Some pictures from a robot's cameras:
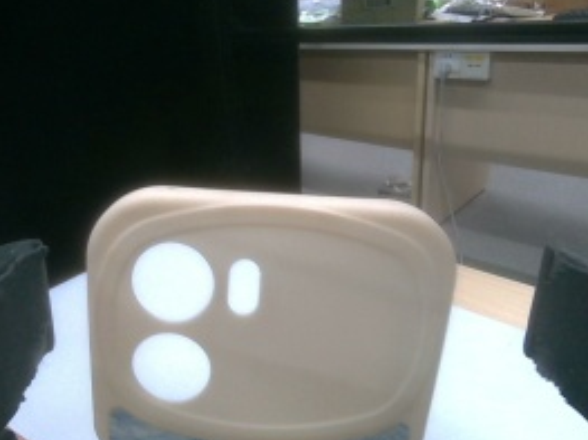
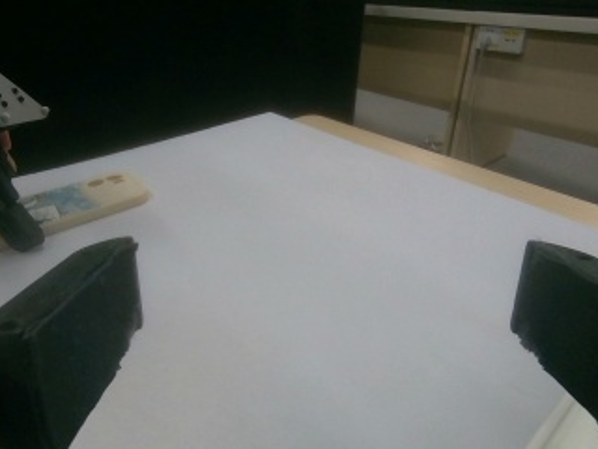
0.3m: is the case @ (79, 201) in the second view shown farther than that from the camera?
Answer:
Yes.
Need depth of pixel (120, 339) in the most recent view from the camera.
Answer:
0.08m.
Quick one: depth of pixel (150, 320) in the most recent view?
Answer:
0.29m.
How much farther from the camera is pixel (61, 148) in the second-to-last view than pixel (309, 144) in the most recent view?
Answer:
0.54m.
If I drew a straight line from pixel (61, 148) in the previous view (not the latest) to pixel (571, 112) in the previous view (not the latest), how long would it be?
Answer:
1.39m.
